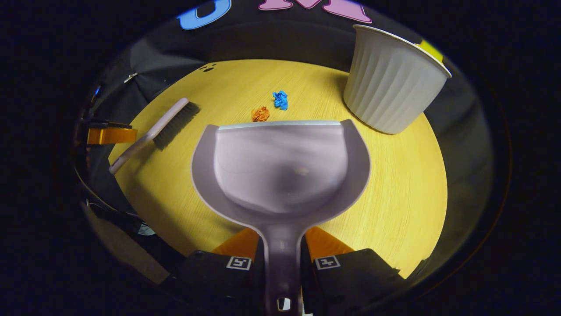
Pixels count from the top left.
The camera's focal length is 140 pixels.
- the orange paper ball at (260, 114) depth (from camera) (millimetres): 261
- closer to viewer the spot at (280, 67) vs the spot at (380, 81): spot at (380, 81)
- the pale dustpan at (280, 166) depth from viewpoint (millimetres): 181
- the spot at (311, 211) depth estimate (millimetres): 153
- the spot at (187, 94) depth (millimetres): 357
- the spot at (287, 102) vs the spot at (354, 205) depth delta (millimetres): 92
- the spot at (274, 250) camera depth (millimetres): 93
